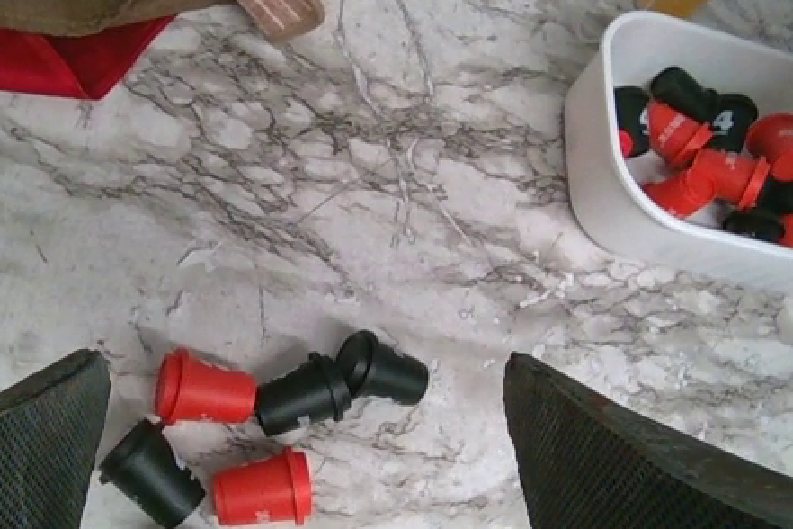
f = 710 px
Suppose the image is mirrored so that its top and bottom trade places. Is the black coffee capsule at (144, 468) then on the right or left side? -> Left
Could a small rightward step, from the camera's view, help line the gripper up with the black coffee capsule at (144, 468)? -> No
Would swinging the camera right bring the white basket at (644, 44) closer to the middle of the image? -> Yes
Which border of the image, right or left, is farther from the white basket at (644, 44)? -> Left
